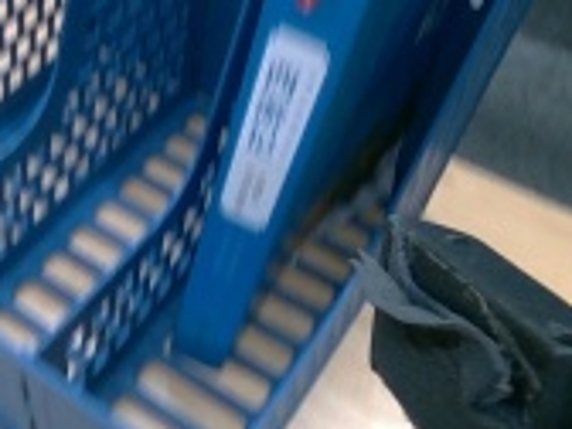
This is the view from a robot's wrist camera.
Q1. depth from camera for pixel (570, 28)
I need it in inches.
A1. 72 in.

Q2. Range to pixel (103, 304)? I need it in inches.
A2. 12 in.

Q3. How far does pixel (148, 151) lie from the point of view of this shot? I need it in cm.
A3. 46 cm.

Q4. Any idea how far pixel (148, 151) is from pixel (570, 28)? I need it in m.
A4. 1.58 m.

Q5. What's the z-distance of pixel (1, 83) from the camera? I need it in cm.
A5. 44 cm.

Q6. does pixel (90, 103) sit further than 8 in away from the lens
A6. Yep.

